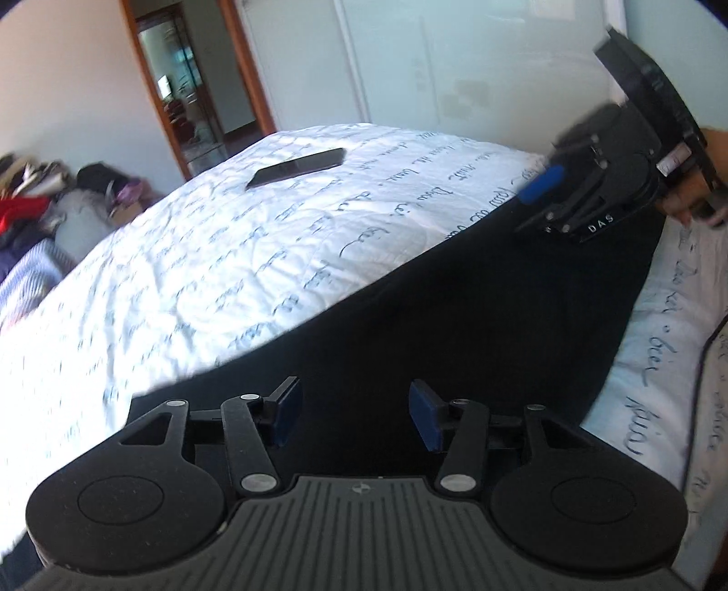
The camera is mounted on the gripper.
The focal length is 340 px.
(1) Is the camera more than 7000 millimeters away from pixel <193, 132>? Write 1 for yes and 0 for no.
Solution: 0
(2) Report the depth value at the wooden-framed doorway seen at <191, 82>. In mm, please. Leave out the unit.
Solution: 3010
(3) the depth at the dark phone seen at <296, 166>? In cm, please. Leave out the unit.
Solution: 49.5
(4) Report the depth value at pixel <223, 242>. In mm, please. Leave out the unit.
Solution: 377
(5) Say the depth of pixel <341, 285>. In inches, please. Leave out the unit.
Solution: 10.9
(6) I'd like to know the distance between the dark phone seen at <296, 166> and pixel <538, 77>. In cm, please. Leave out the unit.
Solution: 49.5
